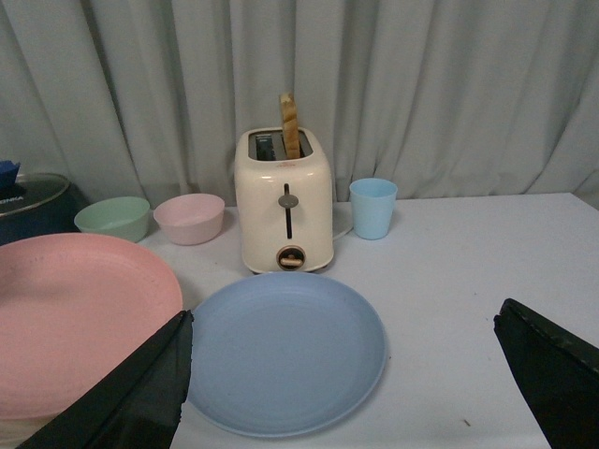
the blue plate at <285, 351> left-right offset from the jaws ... left 0.9 inches
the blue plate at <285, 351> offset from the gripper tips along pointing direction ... 8.4 inches
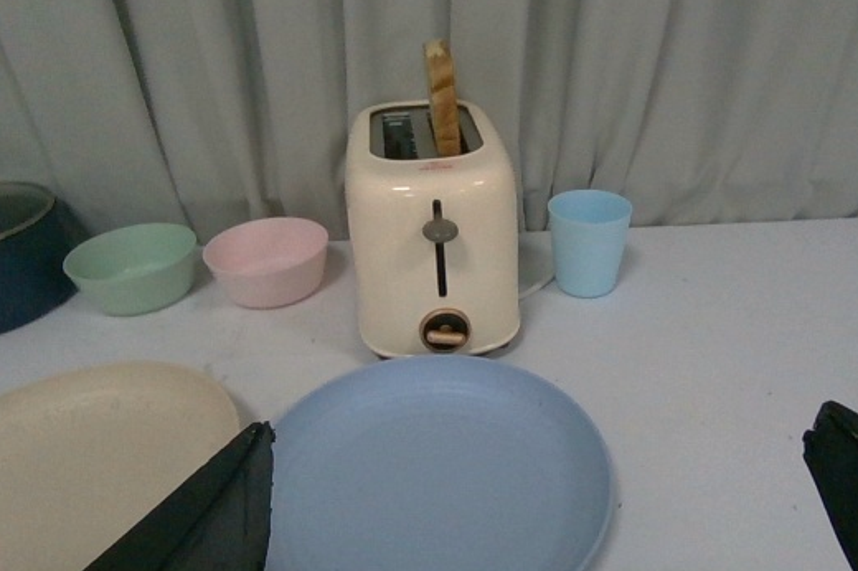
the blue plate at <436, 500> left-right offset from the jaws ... left 0.9 inches
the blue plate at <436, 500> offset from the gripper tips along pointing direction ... 8.3 inches
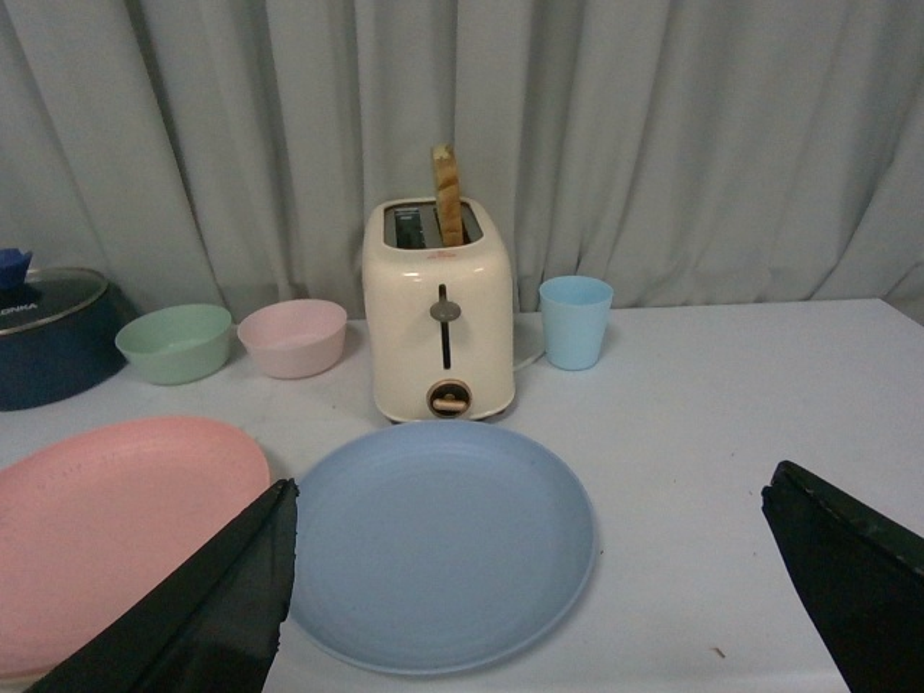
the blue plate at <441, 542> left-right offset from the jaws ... left 1.0 inches
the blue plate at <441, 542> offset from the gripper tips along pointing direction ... 8.5 inches
